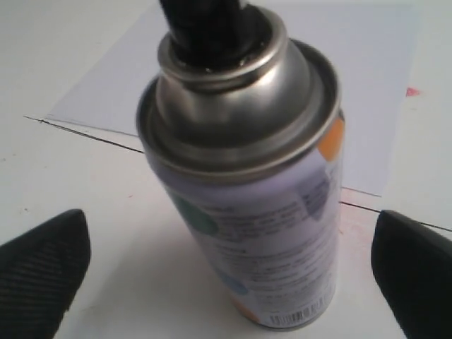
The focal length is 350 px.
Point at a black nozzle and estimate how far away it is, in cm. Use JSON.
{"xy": [215, 33], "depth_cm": 7.6}
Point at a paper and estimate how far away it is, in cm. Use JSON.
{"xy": [368, 40], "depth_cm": 31.5}
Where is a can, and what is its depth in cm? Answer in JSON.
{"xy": [242, 140], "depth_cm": 8.2}
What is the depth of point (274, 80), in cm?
8.2
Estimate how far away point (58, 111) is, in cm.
33.0
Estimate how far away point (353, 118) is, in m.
0.259
